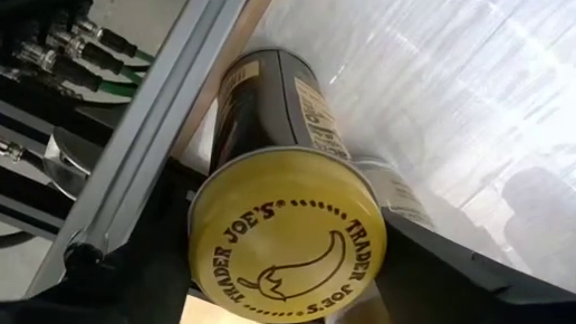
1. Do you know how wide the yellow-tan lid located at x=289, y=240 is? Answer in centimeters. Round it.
Something like 5 cm.
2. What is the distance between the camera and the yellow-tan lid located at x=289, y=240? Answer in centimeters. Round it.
It's roughly 9 cm from the lens.
